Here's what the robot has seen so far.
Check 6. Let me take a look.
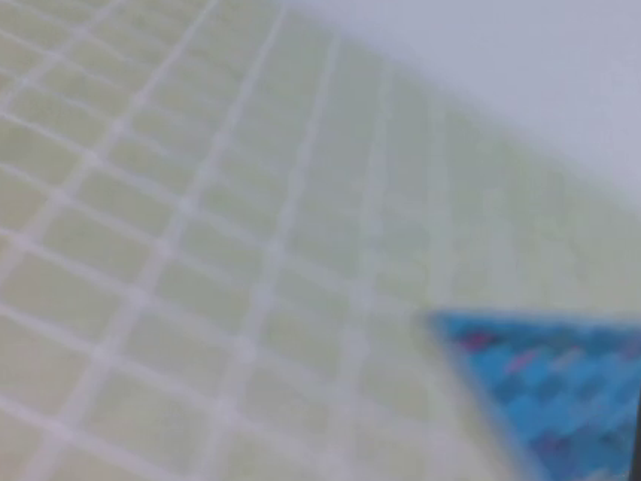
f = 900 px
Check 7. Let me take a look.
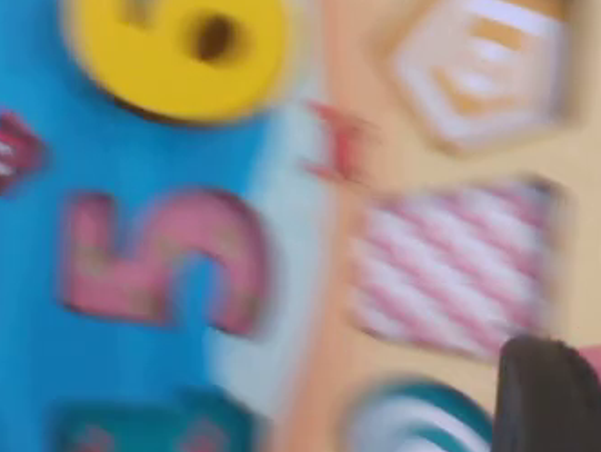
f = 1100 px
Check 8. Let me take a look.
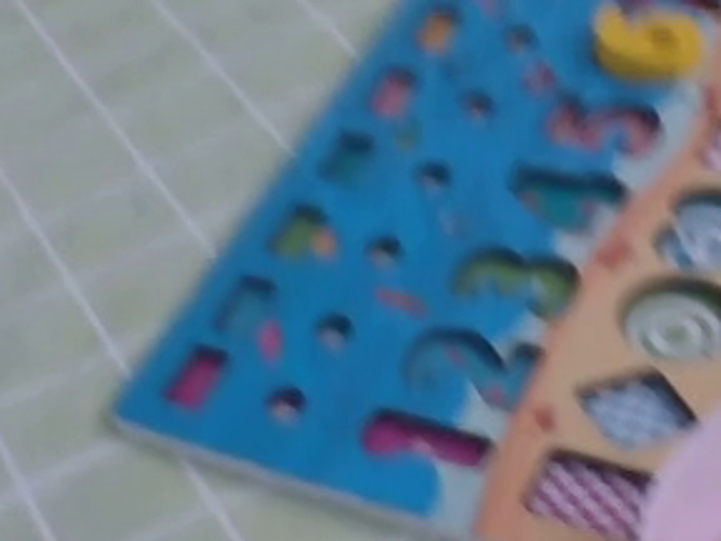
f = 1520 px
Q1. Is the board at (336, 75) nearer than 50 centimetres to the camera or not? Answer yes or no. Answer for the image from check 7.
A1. Yes

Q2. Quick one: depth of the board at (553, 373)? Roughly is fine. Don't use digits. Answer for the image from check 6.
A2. Forty-eight centimetres

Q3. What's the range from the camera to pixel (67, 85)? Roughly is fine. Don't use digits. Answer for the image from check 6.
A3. Forty-eight centimetres

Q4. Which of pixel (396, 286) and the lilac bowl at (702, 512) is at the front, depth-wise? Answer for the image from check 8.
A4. The lilac bowl at (702, 512)

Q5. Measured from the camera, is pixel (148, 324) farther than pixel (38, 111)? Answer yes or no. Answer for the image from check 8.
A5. No

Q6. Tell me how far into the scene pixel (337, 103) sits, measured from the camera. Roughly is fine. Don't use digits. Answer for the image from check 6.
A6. Sixty-five centimetres

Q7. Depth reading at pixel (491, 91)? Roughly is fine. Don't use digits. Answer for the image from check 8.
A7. Fifty-six centimetres

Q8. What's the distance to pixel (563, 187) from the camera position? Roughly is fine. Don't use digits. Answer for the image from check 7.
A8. Twenty centimetres

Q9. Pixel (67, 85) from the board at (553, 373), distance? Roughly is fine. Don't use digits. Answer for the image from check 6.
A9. Thirty centimetres

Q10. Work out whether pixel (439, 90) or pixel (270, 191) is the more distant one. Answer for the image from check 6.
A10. Pixel (439, 90)

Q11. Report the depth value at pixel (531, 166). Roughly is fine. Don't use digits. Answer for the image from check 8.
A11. Fifty-three centimetres

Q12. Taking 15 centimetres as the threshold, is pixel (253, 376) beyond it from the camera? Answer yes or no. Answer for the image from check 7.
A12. Yes

